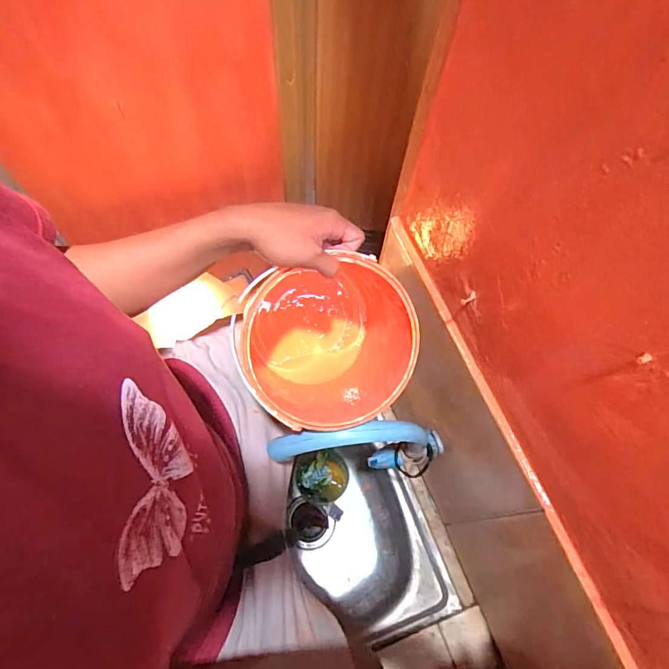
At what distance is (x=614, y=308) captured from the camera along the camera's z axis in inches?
12.17

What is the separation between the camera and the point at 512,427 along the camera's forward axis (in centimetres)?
48.2

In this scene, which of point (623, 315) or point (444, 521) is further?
point (444, 521)

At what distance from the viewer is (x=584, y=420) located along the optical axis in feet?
1.221

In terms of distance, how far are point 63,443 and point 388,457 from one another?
525 mm

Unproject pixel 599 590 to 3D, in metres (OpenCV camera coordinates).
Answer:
(0.255, 0.246, 0.432)

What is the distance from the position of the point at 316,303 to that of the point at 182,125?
0.806 meters

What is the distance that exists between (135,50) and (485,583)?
1269 millimetres

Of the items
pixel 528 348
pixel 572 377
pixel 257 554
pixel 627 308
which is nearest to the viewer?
pixel 627 308

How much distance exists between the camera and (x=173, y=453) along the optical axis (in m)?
0.315

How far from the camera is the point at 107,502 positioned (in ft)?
0.800

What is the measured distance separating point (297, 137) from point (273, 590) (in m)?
1.098

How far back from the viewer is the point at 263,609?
54.9 centimetres

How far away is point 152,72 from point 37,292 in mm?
999

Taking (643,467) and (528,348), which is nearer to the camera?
(643,467)

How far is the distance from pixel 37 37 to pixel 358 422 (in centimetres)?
100.8

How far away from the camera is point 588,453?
0.379 meters

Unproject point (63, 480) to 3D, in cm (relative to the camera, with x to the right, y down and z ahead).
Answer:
(-13.4, 7.2, 22.3)

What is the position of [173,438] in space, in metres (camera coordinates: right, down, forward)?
(-0.113, 0.074, 0.317)

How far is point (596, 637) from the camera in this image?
2.171 feet

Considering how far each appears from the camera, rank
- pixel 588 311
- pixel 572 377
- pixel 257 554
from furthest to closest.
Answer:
1. pixel 257 554
2. pixel 572 377
3. pixel 588 311

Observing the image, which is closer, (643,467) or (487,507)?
(643,467)

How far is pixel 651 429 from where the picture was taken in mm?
309
